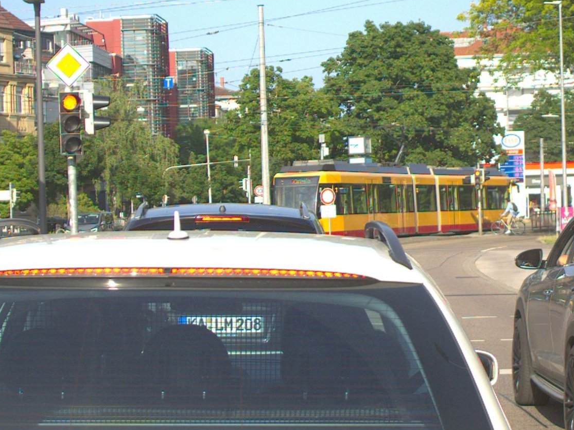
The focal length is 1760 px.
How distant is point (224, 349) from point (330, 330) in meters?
0.30

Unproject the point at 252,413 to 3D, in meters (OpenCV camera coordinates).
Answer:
(-0.07, 0.38, 3.43)

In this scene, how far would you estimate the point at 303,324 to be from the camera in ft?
12.0

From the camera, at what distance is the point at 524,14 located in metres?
70.9

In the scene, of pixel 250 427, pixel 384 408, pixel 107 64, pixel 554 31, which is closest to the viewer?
pixel 250 427

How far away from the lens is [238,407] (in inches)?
135

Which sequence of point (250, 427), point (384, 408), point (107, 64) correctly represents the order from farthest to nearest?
point (107, 64)
point (384, 408)
point (250, 427)

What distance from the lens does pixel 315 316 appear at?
367 cm

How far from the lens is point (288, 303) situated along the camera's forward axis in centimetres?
369

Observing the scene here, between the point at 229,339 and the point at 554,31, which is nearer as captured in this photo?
the point at 229,339

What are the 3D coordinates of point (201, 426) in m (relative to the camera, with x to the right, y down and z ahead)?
(-0.16, 0.40, 3.32)

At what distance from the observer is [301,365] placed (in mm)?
3620

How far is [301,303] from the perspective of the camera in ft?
12.1

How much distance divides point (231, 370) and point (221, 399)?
7.0 inches

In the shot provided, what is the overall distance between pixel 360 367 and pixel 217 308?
0.33m

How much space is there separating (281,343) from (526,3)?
6909 cm

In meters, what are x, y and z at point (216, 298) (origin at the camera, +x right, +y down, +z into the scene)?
(-0.15, 0.17, 3.74)

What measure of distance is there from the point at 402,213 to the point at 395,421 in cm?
7336

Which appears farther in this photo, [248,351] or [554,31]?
[554,31]

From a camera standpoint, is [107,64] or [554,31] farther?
[554,31]

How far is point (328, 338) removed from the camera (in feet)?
12.0

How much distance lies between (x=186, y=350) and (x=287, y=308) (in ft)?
0.87

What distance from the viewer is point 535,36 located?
7062 centimetres
